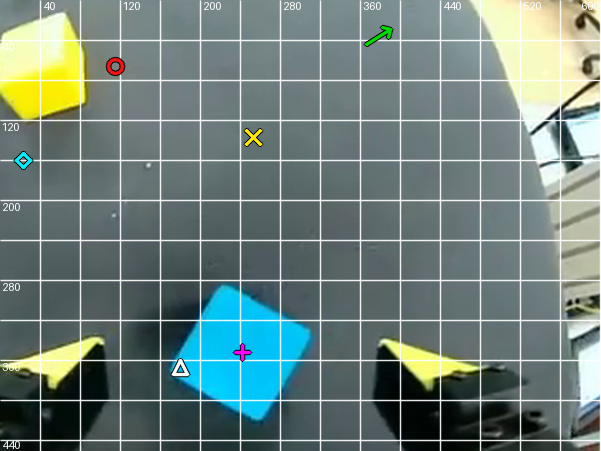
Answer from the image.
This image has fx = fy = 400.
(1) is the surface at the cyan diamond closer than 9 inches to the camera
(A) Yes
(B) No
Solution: A
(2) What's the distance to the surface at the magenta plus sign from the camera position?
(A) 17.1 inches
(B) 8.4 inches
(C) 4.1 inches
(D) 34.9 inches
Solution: C
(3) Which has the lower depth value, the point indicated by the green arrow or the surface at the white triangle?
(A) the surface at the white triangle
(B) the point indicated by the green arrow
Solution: A
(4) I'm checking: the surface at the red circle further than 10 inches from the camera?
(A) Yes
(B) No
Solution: B
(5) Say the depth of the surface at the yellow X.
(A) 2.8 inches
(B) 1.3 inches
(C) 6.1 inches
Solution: C
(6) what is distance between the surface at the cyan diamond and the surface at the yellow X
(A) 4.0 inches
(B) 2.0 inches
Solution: A
